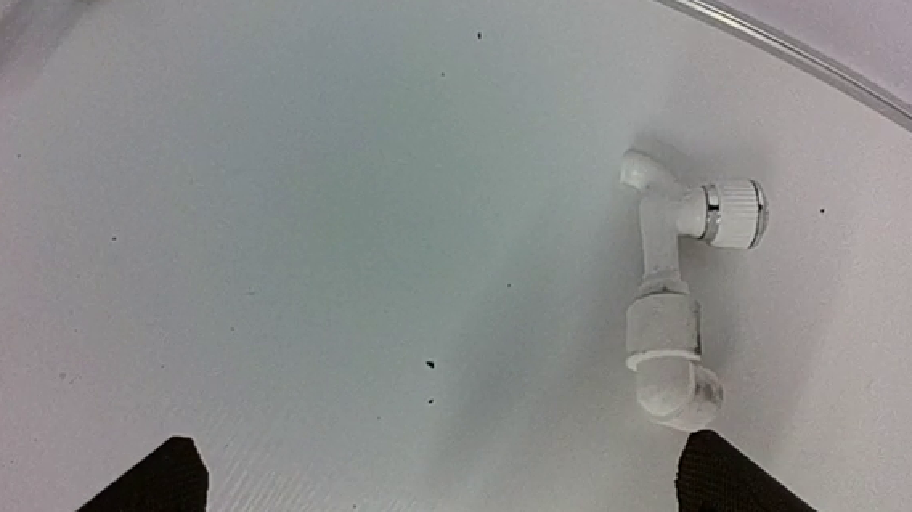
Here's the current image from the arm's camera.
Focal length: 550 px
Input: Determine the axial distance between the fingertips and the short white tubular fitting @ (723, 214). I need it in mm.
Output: 174mm
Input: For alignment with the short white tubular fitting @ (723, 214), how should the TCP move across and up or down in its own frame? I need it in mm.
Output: 147mm to the right, 43mm down
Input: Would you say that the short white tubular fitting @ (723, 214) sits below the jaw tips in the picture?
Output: no
